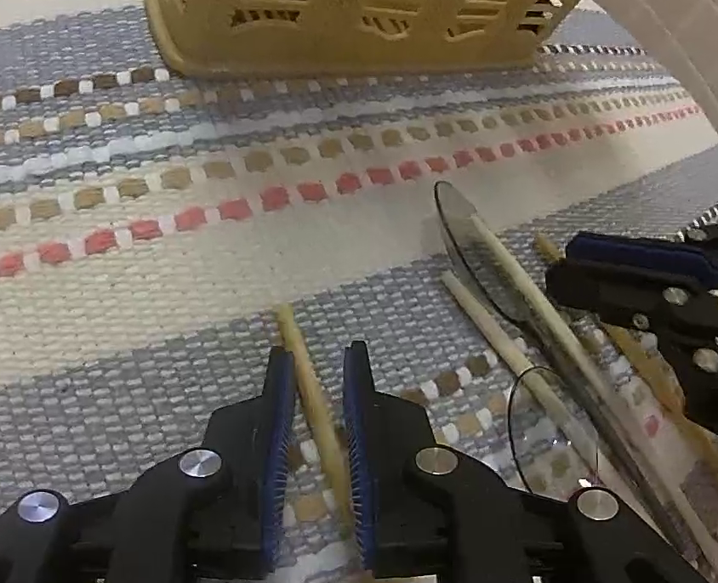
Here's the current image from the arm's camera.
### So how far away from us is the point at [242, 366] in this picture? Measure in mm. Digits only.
130

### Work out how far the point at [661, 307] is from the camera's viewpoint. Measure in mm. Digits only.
130

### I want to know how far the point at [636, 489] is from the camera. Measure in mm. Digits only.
164

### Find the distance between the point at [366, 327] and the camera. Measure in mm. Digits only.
148

